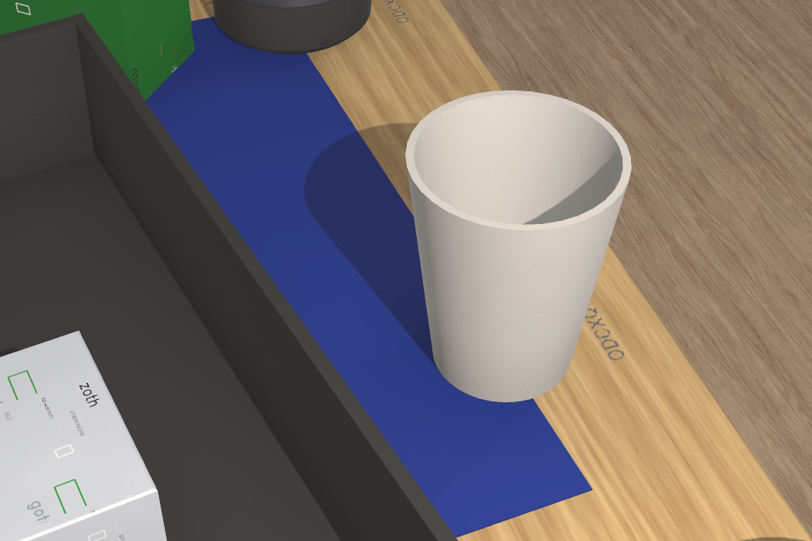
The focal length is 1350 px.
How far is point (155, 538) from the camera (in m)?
0.421
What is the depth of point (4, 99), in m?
0.599
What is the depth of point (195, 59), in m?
0.705
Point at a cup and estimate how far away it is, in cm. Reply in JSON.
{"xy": [505, 271], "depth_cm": 47.3}
